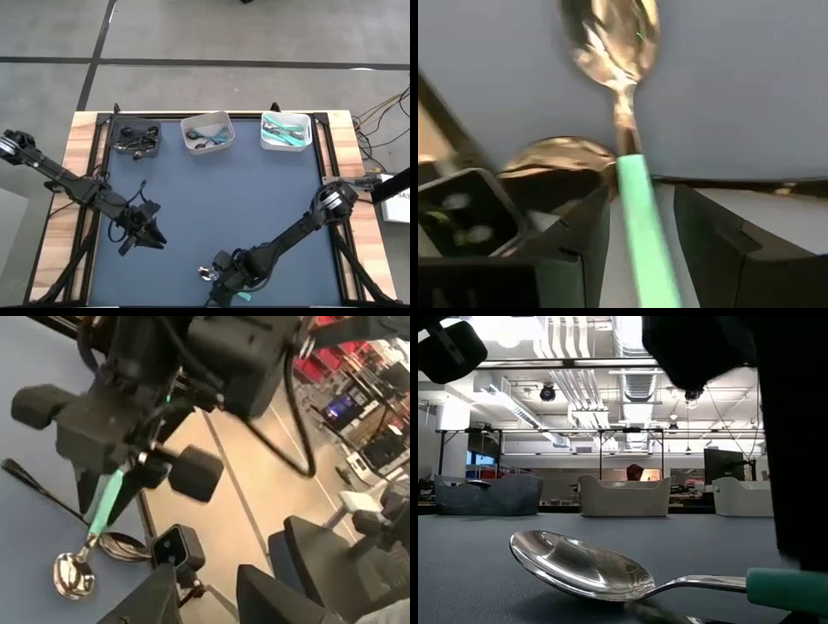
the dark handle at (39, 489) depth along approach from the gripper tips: 252 mm
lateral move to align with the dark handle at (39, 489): left by 142 mm
